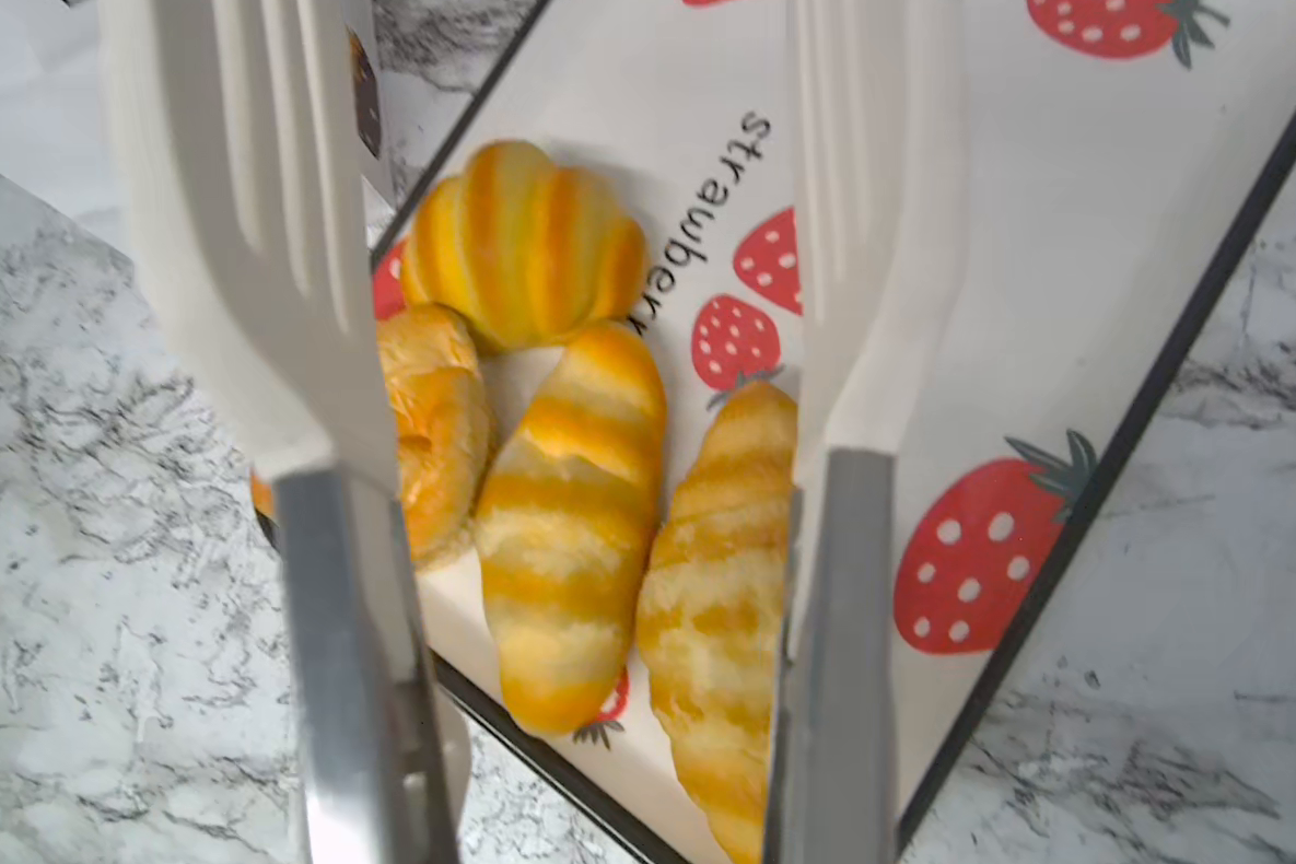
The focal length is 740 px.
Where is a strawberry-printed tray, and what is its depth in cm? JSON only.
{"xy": [1155, 24], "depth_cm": 26.0}
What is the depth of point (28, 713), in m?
0.304
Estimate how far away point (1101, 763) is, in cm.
22.2
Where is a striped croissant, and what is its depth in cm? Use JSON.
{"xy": [528, 248], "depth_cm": 24.9}
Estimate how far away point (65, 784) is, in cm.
29.3
